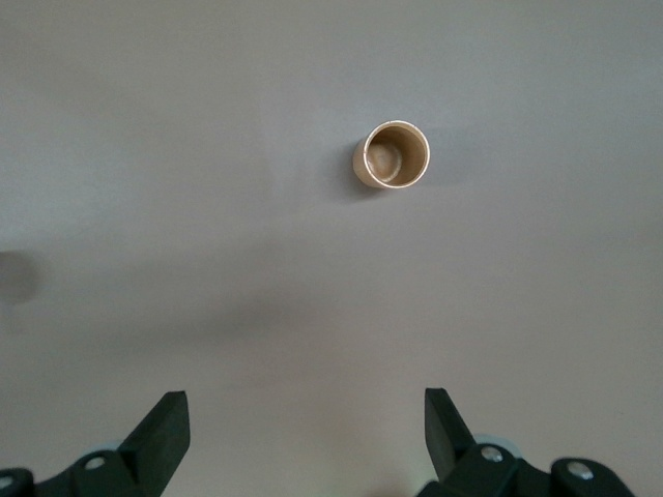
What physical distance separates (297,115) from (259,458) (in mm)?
562

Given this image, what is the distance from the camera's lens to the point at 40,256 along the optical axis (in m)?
0.606

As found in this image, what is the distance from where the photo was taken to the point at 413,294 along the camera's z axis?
25.14 inches

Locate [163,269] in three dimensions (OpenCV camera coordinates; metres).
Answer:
(-0.264, 0.030, 0.617)

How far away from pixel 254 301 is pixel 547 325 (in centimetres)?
48.0

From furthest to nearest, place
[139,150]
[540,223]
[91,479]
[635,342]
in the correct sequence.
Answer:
[635,342] → [540,223] → [139,150] → [91,479]

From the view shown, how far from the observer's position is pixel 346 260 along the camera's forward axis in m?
0.626

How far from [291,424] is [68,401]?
0.363 meters

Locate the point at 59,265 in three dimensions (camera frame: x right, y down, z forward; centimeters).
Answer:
(-42.1, 2.4, 60.9)

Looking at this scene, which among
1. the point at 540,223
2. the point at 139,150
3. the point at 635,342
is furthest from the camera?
the point at 635,342

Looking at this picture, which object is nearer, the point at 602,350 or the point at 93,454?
the point at 93,454

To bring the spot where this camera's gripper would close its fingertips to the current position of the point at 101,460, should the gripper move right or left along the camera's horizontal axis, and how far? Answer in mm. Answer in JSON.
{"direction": "left", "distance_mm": 50}

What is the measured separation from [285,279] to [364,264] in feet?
0.409

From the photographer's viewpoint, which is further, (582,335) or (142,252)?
(582,335)

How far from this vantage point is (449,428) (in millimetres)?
119

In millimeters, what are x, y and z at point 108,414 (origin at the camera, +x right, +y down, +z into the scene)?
(-370, 270, 651)

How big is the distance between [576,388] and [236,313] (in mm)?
585

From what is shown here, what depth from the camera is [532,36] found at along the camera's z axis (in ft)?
1.903

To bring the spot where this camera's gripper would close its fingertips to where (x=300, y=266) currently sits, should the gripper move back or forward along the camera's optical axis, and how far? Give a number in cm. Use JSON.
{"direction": "forward", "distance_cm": 46.0}

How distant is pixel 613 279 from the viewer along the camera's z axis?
647mm

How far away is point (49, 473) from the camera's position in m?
0.662

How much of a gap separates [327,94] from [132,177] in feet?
1.032

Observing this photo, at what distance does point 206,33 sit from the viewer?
1.848ft

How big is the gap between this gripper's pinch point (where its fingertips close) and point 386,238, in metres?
0.474

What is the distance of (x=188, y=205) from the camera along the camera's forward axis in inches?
23.71

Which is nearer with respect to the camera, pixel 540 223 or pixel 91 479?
pixel 91 479

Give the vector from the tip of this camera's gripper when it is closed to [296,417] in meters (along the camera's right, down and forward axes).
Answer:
(-0.051, 0.220, 0.502)
